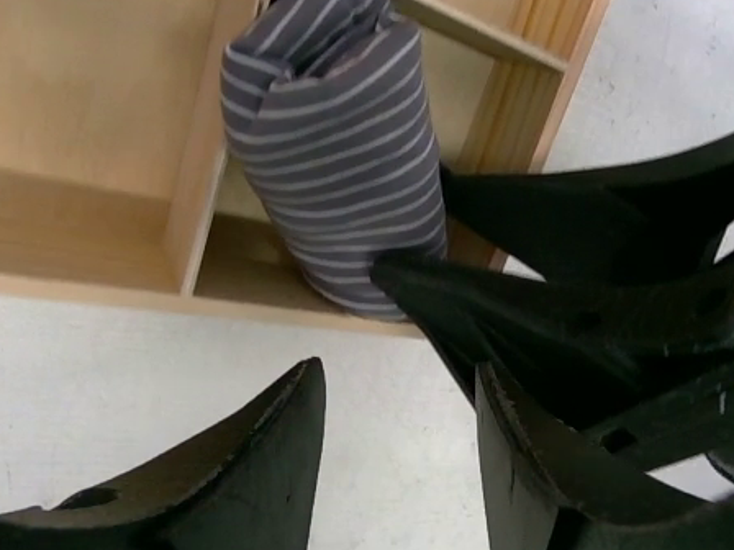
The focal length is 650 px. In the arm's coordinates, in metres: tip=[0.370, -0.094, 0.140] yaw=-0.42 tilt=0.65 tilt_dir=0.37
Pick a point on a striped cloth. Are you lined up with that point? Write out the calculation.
Striped cloth: at (326, 118)
Spot straight below the gripper: (296, 252)
Gap right in the picture ≈ 0.002 m
Gap up in the picture ≈ 0.049 m
Picture right, in the arm's axes = (cos(yaw), sin(yaw)) = (cos(-0.42), sin(-0.42)) = (0.913, -0.408)
Picture up, in the arm's axes = (-sin(yaw), cos(yaw)) = (0.408, 0.913)
Move = gap right × picture right + gap up × picture up = 0.002 × (0.913, -0.408) + 0.049 × (0.408, 0.913) = (0.022, 0.044) m
Goal = tip + move = (0.370, -0.094) + (0.022, 0.044) = (0.392, -0.050) m
Length of the move = √(0.022² + 0.044²) = 0.049 m
Lined up (within 0.02 m)? 0.049 ≥ 0.02, so no
